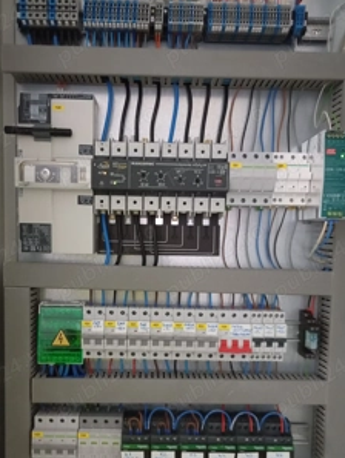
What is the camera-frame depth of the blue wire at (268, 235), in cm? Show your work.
Edge pixels: (274, 209), (274, 268)
Actual size across the view ≈ 9.7 cm
Size in the image = 268 - 209 = 59 px
Focal length ≈ 500 px
Depth = focal length * actual size / size in the image = 500 * 9.7 / 59 = 82.2 cm
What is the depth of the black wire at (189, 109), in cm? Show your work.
Edge pixels: (188, 83), (187, 142)
Actual size across the view ≈ 9.5 cm
Size in the image = sqrt((188 - 187)^2 + (142 - 83)^2) = 59 px
Depth = focal length * actual size / size in the image = 500 * 9.5 / 59 = 80.5 cm
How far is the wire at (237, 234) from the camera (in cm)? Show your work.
Edge pixels: (238, 208), (237, 268)
Actual size across the view ≈ 9.8 cm
Size in the image = sqrt((238 - 237)^2 + (268 - 208)^2) = 60 px
Depth = focal length * actual size / size in the image = 500 * 9.8 / 60 = 81.7 cm
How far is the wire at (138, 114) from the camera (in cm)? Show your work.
Edge pixels: (139, 80), (137, 141)
Actual size across the view ≈ 10.0 cm
Size in the image = sqrt((139 - 137)^2 + (141 - 80)^2) = 61 px
Depth = focal length * actual size / size in the image = 500 * 10.0 / 61 = 82.0 cm
